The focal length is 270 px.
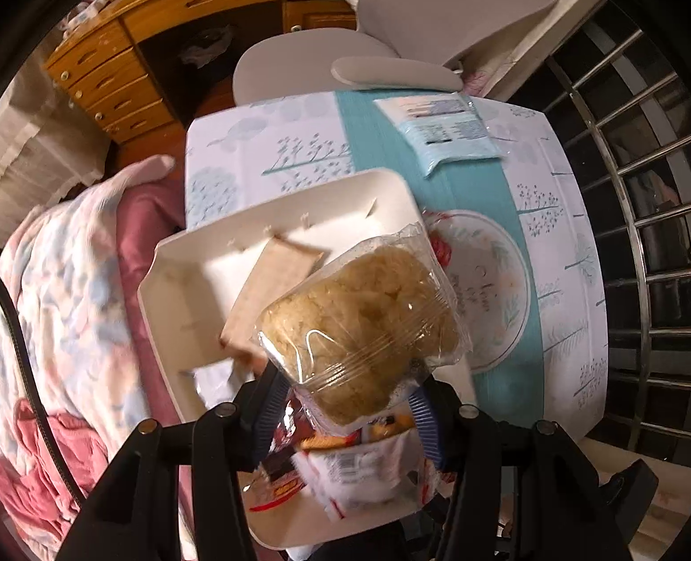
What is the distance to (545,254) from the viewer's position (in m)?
0.341

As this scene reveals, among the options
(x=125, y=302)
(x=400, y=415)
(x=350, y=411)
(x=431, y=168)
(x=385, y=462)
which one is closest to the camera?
(x=350, y=411)

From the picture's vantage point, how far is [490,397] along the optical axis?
305 millimetres

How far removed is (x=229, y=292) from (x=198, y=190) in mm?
136

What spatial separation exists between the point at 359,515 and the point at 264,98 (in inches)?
30.70

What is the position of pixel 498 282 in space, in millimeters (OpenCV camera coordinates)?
(202, 2, 323)

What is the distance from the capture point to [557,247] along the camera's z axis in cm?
34.7

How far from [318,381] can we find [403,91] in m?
0.417

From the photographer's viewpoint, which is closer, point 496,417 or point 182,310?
point 182,310

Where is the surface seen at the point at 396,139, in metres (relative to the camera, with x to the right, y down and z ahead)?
(0.067, -0.188, 0.325)

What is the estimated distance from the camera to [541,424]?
6.0 cm

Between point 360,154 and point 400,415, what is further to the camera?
point 360,154

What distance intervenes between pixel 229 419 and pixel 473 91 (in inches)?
28.28

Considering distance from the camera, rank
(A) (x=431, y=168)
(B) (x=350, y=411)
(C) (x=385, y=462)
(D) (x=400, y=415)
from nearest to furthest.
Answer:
(B) (x=350, y=411)
(C) (x=385, y=462)
(D) (x=400, y=415)
(A) (x=431, y=168)

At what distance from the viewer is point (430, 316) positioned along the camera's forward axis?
0.092 metres

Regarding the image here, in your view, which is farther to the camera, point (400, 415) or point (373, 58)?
point (373, 58)

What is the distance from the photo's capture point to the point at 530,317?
1.068 feet

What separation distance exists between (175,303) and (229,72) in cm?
134.1

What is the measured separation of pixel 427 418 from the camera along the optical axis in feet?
0.261

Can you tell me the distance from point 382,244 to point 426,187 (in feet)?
0.846

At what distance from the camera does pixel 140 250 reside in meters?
0.408

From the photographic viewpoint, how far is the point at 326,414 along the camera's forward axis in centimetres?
8.9

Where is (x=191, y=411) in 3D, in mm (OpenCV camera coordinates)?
(-135, 114, 193)
